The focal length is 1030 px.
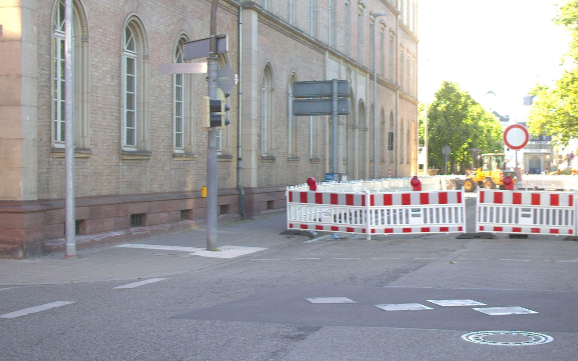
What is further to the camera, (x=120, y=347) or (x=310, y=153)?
(x=310, y=153)

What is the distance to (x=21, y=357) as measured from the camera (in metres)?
8.10

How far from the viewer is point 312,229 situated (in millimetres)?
23680

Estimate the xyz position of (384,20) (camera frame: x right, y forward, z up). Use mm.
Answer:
(4719, 50050, 7532)

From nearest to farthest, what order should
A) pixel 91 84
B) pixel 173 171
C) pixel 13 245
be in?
pixel 13 245, pixel 91 84, pixel 173 171

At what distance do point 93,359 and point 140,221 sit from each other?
13241 mm

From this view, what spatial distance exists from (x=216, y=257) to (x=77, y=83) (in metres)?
4.21

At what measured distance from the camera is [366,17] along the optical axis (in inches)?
1781

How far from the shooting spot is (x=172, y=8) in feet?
75.1

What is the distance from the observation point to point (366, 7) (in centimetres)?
4522

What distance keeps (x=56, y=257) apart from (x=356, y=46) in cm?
2841

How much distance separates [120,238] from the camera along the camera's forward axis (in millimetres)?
19918

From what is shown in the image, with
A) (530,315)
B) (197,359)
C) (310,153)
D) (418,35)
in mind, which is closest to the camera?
(197,359)

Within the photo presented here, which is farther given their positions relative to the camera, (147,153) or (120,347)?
(147,153)

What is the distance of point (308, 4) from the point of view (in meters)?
34.4

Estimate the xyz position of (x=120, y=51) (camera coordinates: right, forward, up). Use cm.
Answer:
(-325, 2016, 244)

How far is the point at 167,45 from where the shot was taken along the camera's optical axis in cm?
2250

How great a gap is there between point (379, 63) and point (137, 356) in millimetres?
41389

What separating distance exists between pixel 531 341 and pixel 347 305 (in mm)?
2827

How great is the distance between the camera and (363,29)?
146ft

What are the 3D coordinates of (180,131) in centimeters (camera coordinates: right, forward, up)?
(-242, 2342, 102)

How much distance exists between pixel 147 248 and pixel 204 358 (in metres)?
11.2

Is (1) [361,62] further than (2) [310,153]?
Yes
